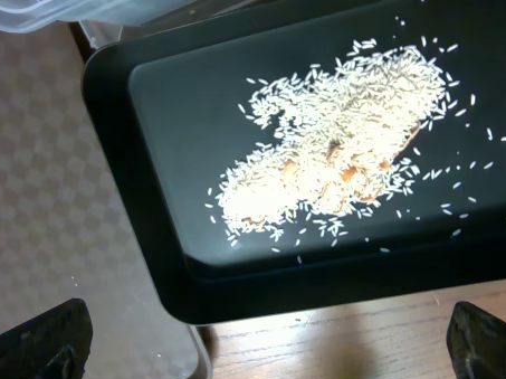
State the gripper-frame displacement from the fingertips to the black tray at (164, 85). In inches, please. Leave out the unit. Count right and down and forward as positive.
[-2.6, -1.6, 6.8]
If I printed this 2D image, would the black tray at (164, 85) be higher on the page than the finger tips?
yes
